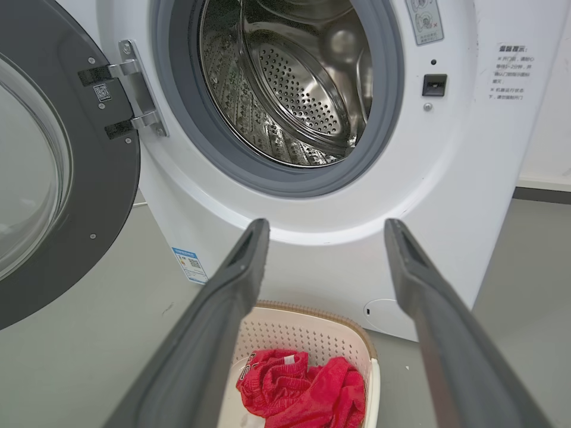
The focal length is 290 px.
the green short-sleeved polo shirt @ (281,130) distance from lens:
not in the image
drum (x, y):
(294,90)
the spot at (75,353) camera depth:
0.691 m
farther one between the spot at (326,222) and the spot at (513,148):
the spot at (326,222)
